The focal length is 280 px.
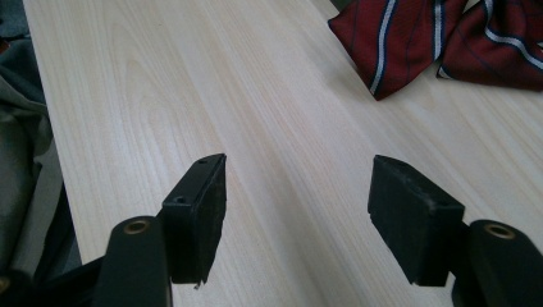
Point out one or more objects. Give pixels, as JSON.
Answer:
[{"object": "striped tie", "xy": [398, 44]}]

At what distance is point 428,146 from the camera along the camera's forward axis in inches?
6.82

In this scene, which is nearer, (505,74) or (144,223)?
(144,223)

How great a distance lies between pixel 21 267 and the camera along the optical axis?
0.764 feet

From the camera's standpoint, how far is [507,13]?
16.6cm

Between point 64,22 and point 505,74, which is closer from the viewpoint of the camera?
point 505,74

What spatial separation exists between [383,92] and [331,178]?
66 millimetres

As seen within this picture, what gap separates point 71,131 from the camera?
19.8cm

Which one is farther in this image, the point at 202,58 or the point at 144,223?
the point at 202,58

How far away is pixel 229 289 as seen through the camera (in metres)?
0.155

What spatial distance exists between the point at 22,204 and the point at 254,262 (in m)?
0.224

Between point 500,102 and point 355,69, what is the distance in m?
0.094

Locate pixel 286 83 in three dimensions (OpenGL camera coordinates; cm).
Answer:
(1.1, 4.9, -19.6)

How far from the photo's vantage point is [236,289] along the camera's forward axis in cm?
15.5

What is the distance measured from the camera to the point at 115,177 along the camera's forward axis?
184 mm

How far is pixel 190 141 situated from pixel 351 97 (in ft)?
0.371

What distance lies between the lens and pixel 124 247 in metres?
0.061

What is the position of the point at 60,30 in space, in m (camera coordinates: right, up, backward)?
(-0.177, 0.104, -0.233)
